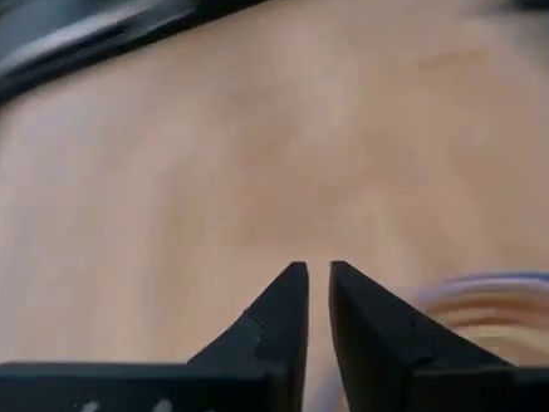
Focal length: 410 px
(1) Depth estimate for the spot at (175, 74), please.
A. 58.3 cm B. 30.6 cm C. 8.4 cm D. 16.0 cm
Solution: A.
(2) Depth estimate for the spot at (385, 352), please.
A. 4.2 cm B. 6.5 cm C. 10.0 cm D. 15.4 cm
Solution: B.
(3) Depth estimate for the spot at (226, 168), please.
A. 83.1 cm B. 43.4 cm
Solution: B.
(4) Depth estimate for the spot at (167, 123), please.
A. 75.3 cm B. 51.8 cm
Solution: B.
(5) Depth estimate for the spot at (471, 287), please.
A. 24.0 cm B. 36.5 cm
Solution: A.
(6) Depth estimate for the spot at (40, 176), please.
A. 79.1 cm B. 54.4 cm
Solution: B.
